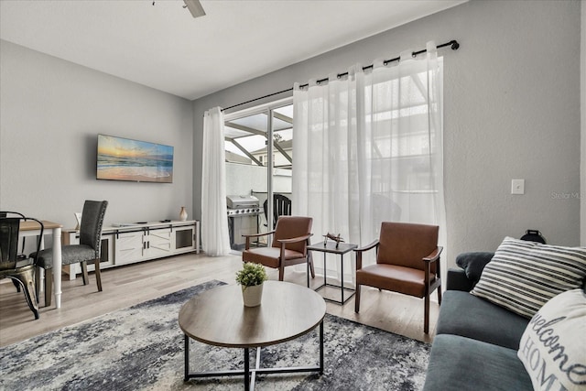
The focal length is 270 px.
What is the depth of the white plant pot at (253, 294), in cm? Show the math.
Edges: (252, 285), (252, 307)
Actual size ~ 12.5 cm
Apparent size = 307 - 285 = 22 px
Distance from the camera = focal length * actual size / apparent size = 270 * 12.5 / 22 = 153.4 cm
